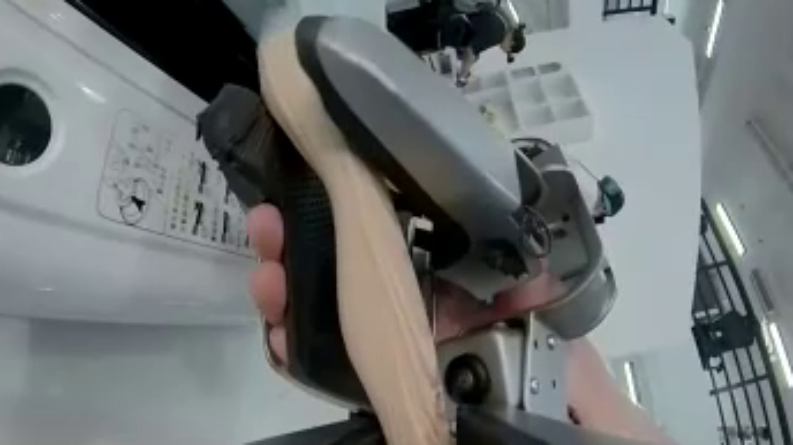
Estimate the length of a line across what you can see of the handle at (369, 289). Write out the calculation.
Real size: about 2.3 cm
Edge pixels: (337, 299), (415, 276)
Size in pixels = sqrt((415 - 337)^2 + (299 - 276)^2) = 81 px
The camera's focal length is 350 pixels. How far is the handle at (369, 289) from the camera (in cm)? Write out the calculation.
Distance from the camera = focal length * real size / size in pixels = 350 * 2.3 / 81 = 9.9 cm
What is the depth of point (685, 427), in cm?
280.5
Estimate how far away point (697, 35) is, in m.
3.853
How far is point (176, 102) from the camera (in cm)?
11.6
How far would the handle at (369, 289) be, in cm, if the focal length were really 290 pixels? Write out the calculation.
Distance from the camera = focal length * real size / size in pixels = 290 * 2.3 / 81 = 8.2 cm
